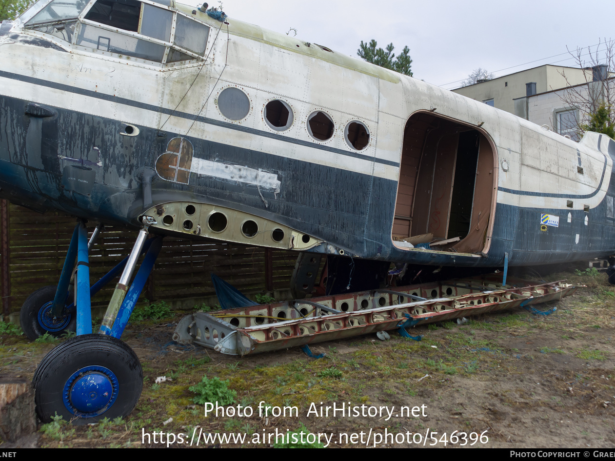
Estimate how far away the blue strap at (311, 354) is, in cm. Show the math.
Edges: (301, 346), (322, 357)
Physical size: about 28.2 cm
Size in pixels = sqrt((322 - 301)^2 + (357 - 346)^2) = 24 px
Focal length: about 440 px
Depth = focal length * physical size / size in pixels = 440 * 28.2 / 24 = 517.0 cm
